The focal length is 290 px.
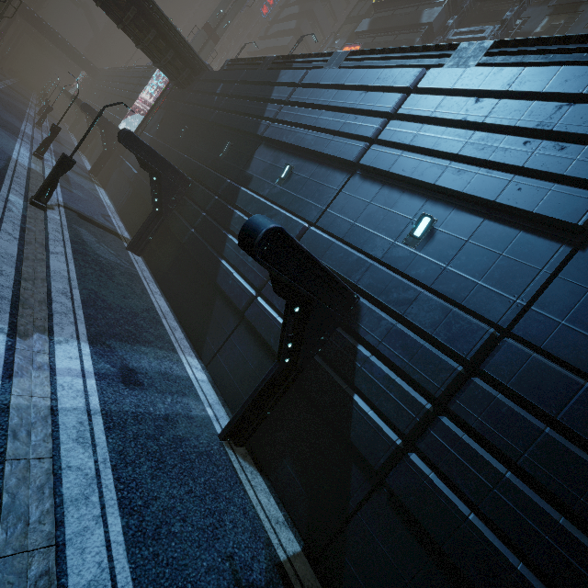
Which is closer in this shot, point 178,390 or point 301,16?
point 178,390

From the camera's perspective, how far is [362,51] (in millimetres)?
12078

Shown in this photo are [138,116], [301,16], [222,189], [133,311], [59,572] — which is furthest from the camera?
[301,16]

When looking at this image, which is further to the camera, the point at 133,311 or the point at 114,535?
the point at 133,311

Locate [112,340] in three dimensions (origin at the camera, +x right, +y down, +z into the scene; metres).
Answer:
(-4.90, 1.25, 7.95)

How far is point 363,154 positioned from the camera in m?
9.35

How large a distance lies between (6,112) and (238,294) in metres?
32.5

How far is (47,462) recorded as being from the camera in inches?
171

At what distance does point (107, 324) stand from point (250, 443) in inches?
206

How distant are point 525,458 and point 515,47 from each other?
10.5m

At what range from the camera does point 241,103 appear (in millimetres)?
15617

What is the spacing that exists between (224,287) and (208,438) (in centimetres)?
518

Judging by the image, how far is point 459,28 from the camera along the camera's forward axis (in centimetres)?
2592

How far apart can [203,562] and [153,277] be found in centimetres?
1234

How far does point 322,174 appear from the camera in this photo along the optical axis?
1026 centimetres

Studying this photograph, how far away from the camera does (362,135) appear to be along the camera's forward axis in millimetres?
9523

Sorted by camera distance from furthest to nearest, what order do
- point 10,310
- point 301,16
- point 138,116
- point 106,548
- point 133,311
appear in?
point 301,16 > point 138,116 > point 133,311 > point 10,310 > point 106,548

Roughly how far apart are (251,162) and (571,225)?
37.7 ft

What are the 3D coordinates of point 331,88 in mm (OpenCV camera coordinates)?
(1483, -8185, 11719)

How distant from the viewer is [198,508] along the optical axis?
17.6 feet

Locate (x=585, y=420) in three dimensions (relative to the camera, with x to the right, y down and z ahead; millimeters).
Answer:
(4449, 1927, 4484)

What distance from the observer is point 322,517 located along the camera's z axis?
624 centimetres
